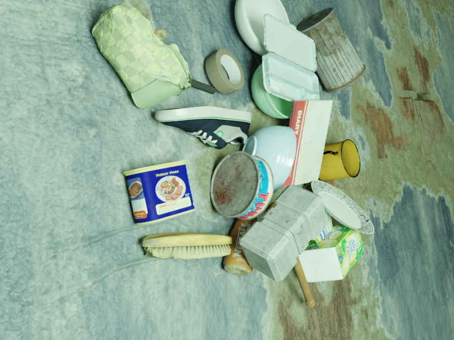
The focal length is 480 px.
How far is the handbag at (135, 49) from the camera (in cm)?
82.7
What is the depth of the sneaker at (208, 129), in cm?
93.0
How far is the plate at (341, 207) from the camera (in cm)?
116.9
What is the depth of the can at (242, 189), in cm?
93.2
